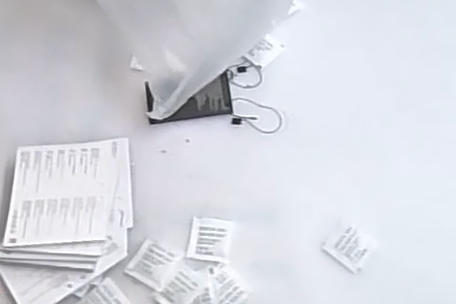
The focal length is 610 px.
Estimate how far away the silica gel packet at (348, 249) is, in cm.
59.4
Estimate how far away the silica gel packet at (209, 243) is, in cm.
58.5
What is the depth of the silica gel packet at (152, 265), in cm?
56.9
